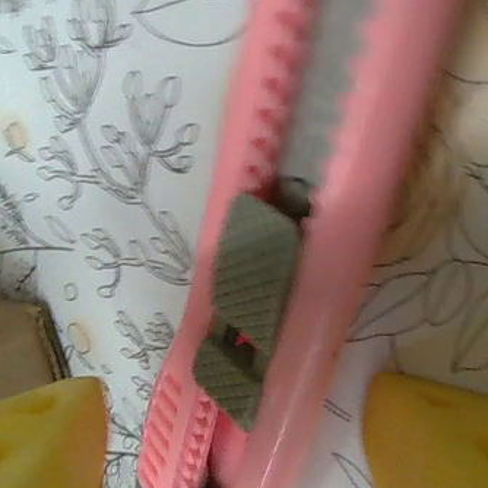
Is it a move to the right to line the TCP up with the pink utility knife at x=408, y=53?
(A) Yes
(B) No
(A) Yes

